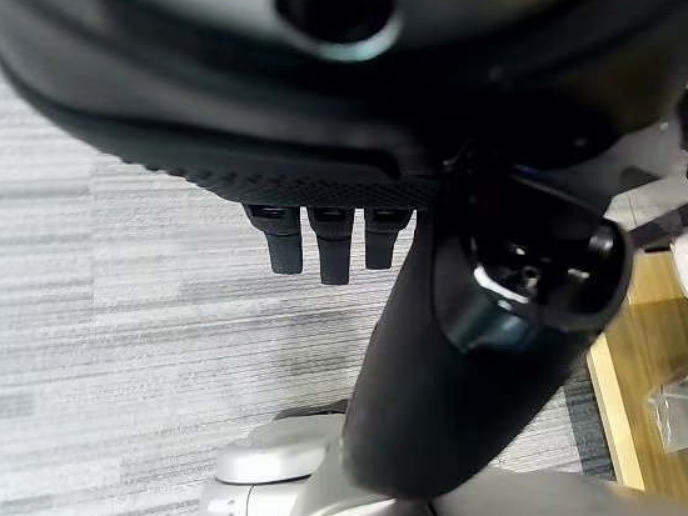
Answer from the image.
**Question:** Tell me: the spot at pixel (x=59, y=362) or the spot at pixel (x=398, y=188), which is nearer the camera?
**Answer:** spot at pixel (x=398, y=188)

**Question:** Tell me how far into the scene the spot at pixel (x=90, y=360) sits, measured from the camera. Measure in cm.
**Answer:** 52.9

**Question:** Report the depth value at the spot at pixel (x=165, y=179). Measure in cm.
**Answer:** 59.4

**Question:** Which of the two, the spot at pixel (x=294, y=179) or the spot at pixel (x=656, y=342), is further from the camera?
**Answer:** spot at pixel (x=656, y=342)

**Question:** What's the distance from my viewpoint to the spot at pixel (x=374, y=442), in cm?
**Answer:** 7.4

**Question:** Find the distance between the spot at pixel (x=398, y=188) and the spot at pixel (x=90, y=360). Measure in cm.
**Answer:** 59.3

